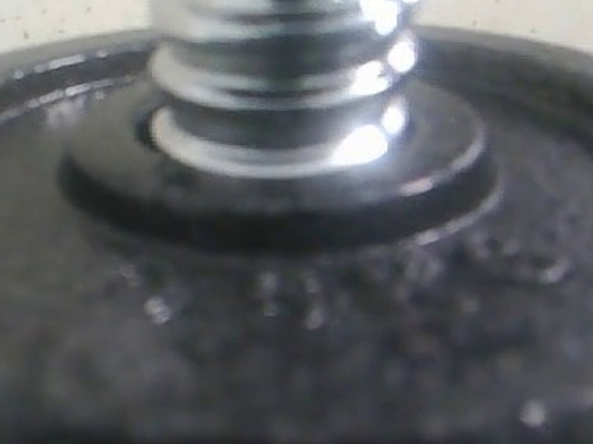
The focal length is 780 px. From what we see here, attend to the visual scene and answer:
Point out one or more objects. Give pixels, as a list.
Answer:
- black disc (252, 361)

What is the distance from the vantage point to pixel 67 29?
191 mm

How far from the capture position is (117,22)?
0.193m

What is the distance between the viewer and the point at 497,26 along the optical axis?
0.702 feet

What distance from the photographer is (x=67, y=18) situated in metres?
0.190

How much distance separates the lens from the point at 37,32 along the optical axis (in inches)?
7.44

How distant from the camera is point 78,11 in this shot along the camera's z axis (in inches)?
7.51
